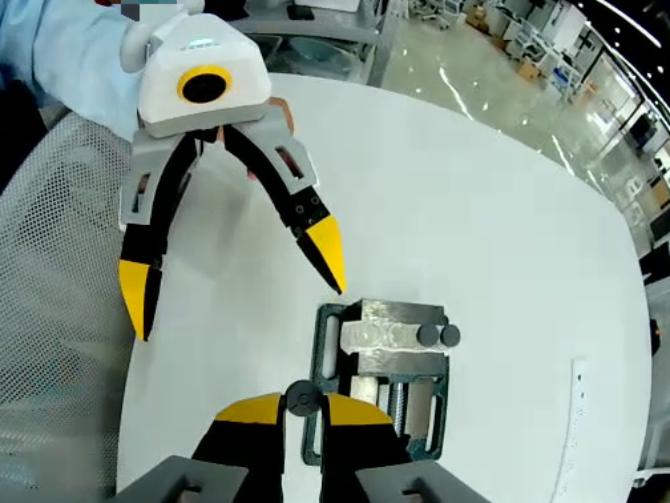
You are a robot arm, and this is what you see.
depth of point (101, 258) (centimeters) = 21
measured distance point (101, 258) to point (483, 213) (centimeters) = 47
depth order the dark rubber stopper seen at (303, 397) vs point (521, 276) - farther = point (521, 276)
